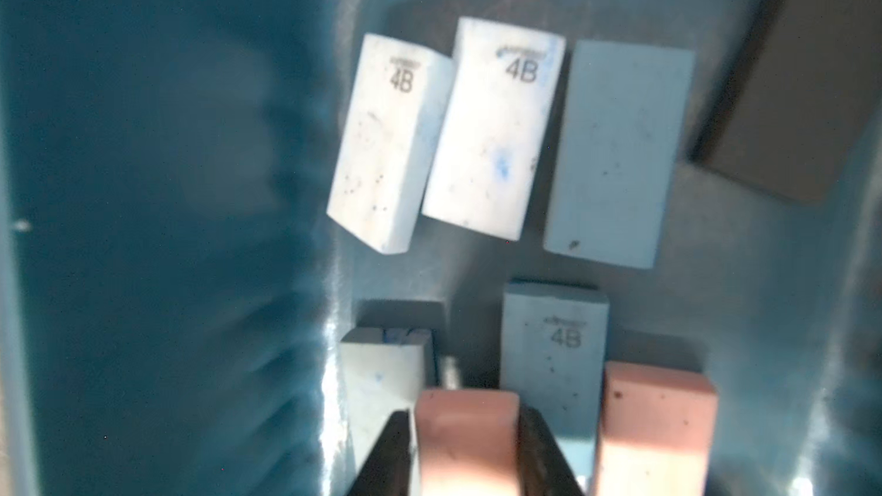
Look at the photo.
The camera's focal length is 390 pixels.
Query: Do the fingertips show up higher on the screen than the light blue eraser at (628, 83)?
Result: No.
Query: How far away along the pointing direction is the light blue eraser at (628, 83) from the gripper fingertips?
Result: 2.3 centimeters or so.
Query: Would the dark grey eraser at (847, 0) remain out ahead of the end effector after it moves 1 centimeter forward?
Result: Yes.
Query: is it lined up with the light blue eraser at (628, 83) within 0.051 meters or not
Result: No.
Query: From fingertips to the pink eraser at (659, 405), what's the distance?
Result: About 4.6 centimeters straight-line.
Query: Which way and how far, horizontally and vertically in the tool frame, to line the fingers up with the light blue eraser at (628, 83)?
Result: The gripper should go 3.3 centimeters right and 7.3 centimeters up.
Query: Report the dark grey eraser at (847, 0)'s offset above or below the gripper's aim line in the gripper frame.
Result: In the end effector's frame, the vertical correction needed to align with the dark grey eraser at (847, 0) is 8.7 centimeters up.
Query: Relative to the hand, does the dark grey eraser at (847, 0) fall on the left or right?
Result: right
